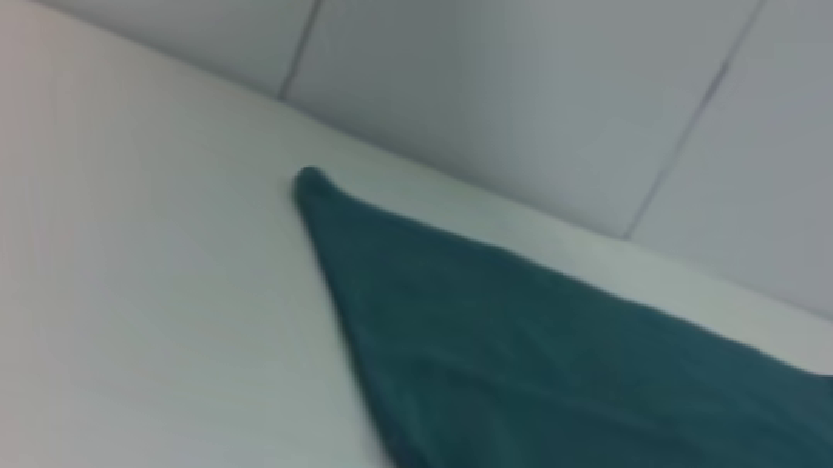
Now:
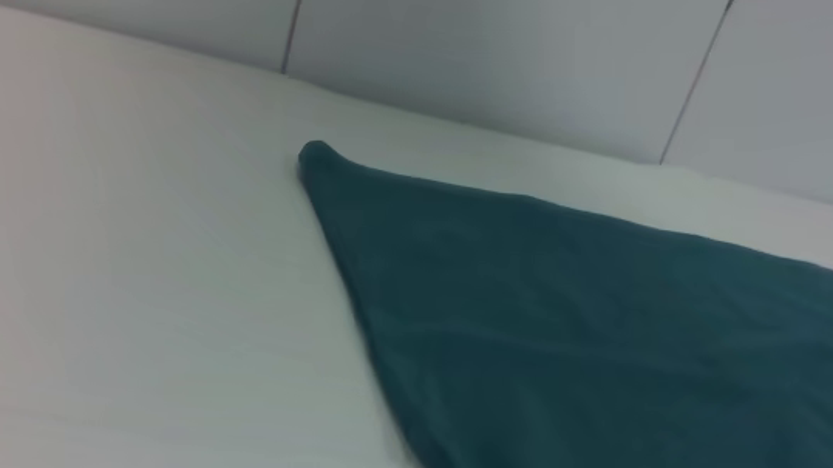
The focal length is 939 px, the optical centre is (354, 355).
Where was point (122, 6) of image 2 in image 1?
[139, 17]
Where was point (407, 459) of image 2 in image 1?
[386, 460]
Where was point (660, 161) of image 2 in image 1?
[625, 237]
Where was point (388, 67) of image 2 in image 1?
[384, 112]
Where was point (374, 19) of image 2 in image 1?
[377, 65]
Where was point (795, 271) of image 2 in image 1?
[741, 351]
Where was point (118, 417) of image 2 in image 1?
[125, 384]
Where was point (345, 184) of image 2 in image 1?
[339, 211]
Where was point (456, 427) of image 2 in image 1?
[433, 438]
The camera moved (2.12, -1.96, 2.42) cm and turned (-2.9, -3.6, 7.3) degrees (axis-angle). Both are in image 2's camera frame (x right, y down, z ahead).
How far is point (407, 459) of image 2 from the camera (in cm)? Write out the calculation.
Same point in image 1: (386, 460)
Lens distortion: small
Corrected for the turn = (386, 460) rotated by (2.9, 3.6, -7.3) degrees = (455, 404)
Disparity in y = 404 - 459 = -55 px
Pixels from centre = 404 - 355 = 49 px
Depth = (focal length * move down - pixels from centre * move ahead) / disparity = (939 * (-1.96) - 49 * 2.42) / (-55) = (-1840.44 - 118.58) / (-55) = -1959.02 / (-55) = 35.6 cm
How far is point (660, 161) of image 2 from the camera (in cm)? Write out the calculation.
Same point in image 1: (625, 237)
Lens distortion: small
Corrected for the turn = (625, 237) rotated by (2.9, 3.6, -7.3) degrees = (672, 147)
Disparity in y = 147 - 161 = -14 px
Pixels from centre = 147 - 355 = -208 px
Depth = (focal length * move down - pixels from centre * move ahead) / disparity = (939 * (-1.96) - (-208) * 2.42) / (-14) = (-1840.44 - (-503.36)) / (-14) = -1337.08 / (-14) = 95.5 cm
